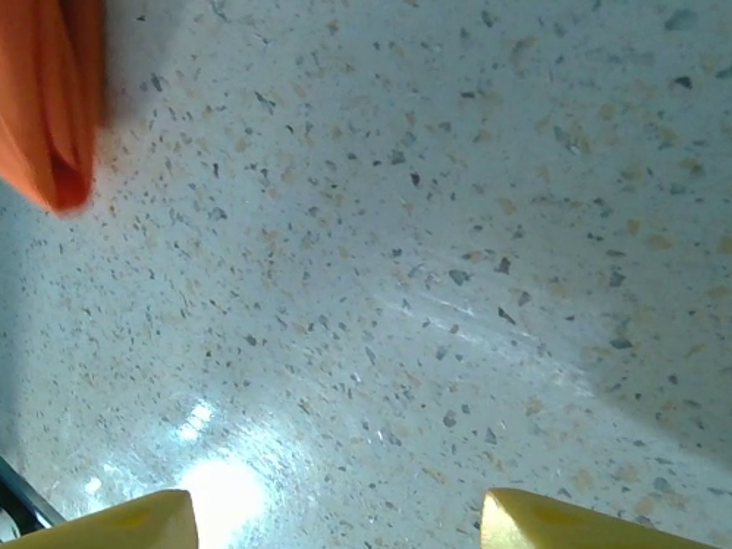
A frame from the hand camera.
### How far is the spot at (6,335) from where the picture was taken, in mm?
281

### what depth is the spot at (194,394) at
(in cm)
18.9

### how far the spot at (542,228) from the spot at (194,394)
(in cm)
13.3

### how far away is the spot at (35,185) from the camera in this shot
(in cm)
15.5

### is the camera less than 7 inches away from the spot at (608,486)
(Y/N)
Y

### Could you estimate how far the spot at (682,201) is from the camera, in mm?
90

